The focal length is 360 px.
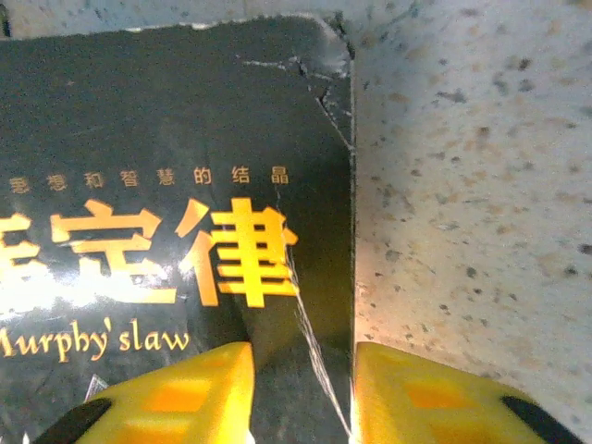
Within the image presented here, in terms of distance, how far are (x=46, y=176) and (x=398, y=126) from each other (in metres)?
0.085

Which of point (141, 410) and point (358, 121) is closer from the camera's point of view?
point (141, 410)

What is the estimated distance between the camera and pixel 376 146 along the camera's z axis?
8.1 centimetres

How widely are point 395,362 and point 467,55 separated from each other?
6.2cm

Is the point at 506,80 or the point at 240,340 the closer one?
the point at 506,80

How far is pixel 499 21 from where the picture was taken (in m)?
0.062

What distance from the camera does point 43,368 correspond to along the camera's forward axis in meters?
0.109

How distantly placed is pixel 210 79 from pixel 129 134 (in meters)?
0.024

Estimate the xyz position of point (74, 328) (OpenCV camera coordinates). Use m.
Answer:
(-0.064, 0.030, 0.103)

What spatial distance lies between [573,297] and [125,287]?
0.103 metres

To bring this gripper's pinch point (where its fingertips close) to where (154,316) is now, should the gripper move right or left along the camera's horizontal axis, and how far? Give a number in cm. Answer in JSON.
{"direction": "left", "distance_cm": 4.0}

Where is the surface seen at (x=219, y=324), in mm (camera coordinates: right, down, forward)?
(-20, 25, 91)

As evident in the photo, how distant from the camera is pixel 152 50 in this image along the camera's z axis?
73 mm

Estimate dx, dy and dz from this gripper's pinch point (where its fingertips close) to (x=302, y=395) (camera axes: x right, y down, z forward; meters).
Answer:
(0.000, 0.010, 0.001)

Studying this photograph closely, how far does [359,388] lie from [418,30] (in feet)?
0.256

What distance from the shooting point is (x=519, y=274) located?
7.4cm

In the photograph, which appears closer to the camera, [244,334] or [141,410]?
[141,410]

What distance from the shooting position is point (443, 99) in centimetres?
7.0

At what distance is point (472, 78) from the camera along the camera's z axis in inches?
2.62

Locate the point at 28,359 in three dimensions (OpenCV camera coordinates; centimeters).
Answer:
(-8.2, 4.1, 10.9)

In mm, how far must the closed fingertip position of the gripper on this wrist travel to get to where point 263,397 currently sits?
16

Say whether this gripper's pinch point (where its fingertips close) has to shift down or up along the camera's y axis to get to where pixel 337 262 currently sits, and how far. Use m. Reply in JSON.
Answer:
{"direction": "up", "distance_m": 0.027}

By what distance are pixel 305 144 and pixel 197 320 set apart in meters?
0.053

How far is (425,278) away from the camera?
8.6cm

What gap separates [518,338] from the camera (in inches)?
3.11
